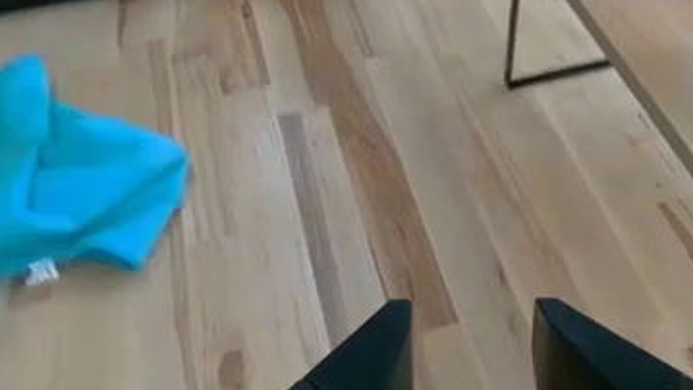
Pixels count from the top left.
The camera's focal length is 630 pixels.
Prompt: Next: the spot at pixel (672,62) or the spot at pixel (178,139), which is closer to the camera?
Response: The spot at pixel (672,62).

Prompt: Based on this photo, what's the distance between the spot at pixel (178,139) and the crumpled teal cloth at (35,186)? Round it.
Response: Approx. 5 inches.

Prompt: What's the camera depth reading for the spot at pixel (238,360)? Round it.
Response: Approx. 17 inches.

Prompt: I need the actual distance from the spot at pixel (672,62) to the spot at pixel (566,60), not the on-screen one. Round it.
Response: Approx. 9 inches.

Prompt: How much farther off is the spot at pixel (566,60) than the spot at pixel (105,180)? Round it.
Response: Approx. 3 inches.

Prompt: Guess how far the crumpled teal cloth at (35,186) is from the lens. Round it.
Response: Approx. 19 inches.

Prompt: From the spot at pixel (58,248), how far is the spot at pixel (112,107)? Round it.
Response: Approx. 7 inches.

